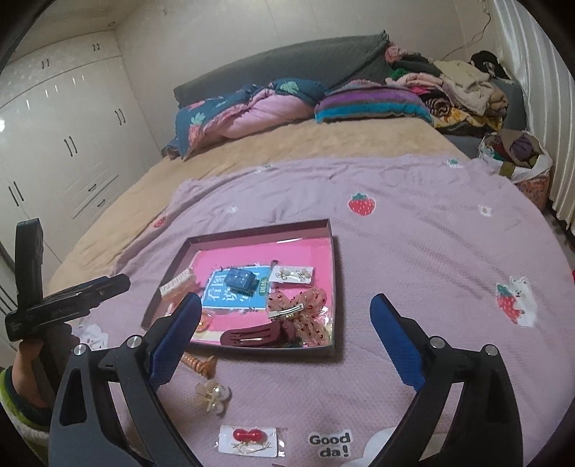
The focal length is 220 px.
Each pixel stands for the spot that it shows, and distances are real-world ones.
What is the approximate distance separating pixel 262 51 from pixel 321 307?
226.4cm

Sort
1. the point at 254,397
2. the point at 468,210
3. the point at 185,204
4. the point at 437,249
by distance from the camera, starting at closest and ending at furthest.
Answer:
the point at 254,397
the point at 437,249
the point at 468,210
the point at 185,204

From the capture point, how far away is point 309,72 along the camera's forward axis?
150.8cm

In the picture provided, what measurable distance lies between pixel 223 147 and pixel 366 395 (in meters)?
1.31

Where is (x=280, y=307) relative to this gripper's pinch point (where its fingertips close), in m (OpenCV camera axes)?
(-0.008, 0.059, 0.155)

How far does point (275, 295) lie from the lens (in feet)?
1.01

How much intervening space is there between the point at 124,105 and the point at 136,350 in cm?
309.1

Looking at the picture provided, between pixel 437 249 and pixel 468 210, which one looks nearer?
pixel 437 249

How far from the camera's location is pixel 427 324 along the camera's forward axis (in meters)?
0.22

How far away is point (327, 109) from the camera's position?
1.00 m

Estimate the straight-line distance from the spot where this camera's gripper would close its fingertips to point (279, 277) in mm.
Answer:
206

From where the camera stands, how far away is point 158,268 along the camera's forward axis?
44.3cm

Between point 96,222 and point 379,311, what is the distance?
152.1 cm

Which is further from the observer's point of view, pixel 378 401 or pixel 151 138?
pixel 151 138

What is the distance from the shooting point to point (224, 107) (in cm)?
112.9

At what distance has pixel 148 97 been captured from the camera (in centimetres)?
195.8

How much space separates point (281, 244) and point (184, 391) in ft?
1.00

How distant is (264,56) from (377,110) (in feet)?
4.39

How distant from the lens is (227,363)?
0.832 ft

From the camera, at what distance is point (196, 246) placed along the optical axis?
0.46m

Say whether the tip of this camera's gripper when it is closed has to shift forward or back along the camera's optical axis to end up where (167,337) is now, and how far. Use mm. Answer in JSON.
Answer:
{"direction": "back", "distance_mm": 55}

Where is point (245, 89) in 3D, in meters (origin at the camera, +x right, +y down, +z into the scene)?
(-0.261, -0.960, 1.196)

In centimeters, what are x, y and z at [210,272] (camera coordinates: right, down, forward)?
(-14.4, 7.0, 40.1)

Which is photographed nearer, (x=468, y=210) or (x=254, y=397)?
(x=254, y=397)

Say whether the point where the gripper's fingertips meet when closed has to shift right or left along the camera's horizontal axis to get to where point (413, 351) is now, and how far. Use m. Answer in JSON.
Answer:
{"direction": "right", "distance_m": 0.048}

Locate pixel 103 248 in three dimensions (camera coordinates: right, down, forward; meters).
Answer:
(-0.745, 0.049, 0.676)

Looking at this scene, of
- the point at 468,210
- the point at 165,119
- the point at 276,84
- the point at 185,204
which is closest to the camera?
the point at 468,210
